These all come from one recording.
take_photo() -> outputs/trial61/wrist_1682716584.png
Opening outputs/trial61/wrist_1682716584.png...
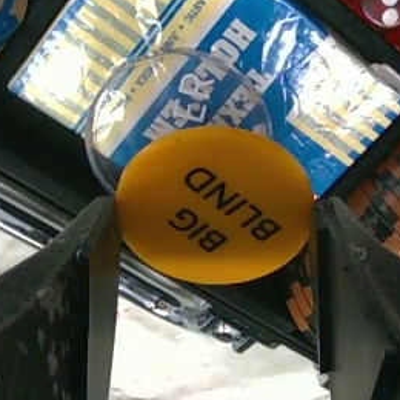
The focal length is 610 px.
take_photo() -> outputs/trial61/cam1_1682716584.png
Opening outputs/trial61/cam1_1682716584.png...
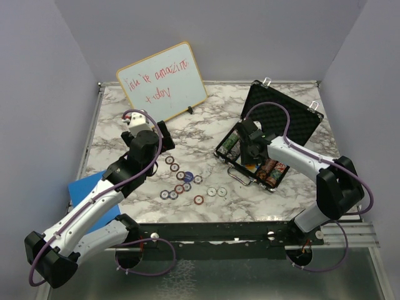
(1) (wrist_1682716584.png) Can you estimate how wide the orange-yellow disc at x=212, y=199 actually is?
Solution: 45 mm.
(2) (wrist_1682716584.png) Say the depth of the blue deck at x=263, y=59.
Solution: 162 mm.
